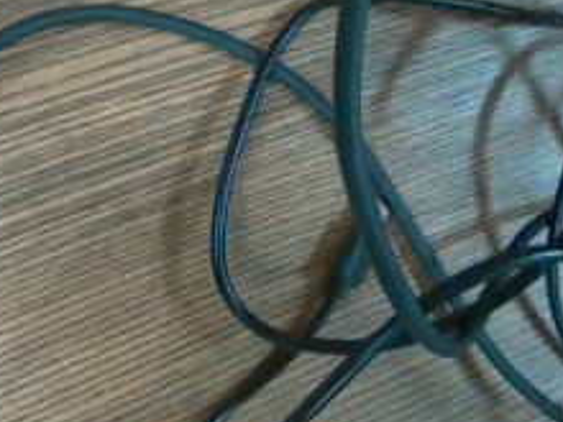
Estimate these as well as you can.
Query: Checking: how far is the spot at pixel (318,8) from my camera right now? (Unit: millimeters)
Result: Close to 211 millimeters.
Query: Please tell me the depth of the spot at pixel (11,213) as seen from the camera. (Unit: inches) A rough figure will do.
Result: Estimated at 7 inches.
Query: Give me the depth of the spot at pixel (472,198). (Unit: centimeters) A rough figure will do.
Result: 23 centimeters from the camera.
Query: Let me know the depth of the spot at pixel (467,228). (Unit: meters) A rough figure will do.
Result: Roughly 0.23 meters.
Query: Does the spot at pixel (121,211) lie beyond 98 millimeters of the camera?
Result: Yes.
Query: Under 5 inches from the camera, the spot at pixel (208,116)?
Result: No.
